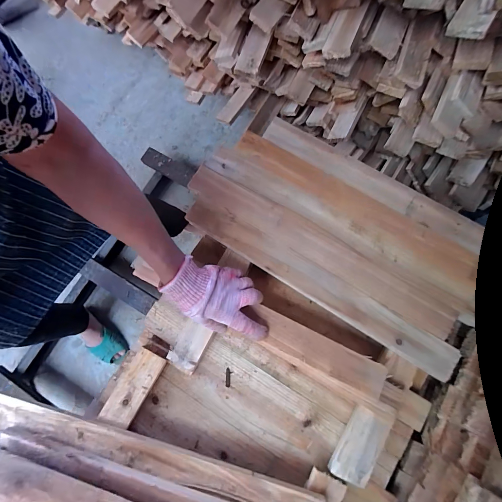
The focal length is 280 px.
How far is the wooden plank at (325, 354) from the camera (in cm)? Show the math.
Opposite edges: (247, 315), (384, 383)
Actual span ≈ 24.8 cm
Apparent span = √((384 - 247)² + (383 - 315)²) = 153 px
Depth = focal length · actual span / apparent span = 280 · 24.8 / 153 = 45.4 cm
